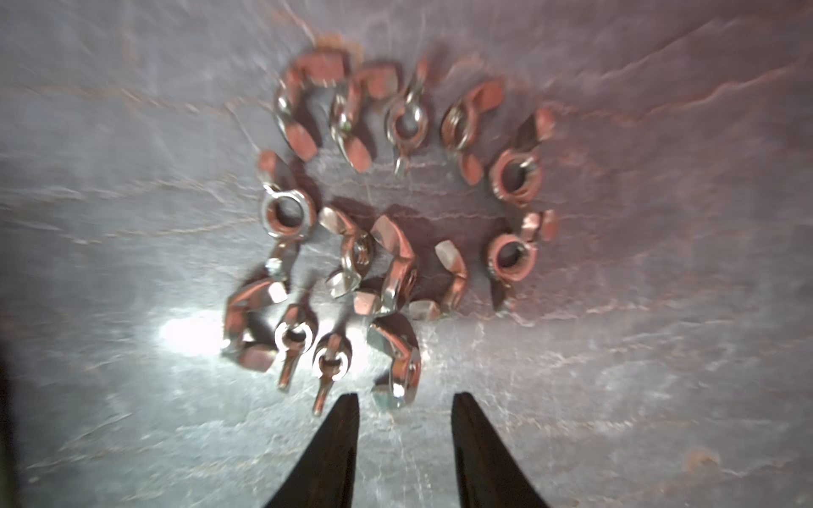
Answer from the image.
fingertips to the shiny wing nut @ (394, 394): 0.028 meters.
